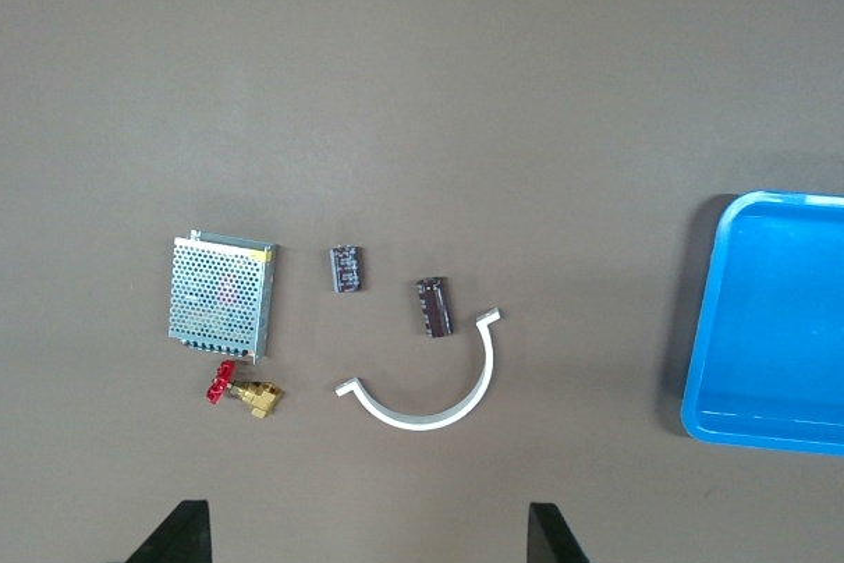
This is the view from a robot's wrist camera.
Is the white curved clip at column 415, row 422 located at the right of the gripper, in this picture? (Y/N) Y
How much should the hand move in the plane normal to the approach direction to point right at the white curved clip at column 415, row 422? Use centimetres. Right by 2.4 cm / down by 8.3 cm
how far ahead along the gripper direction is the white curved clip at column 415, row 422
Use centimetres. Around 43.8 cm
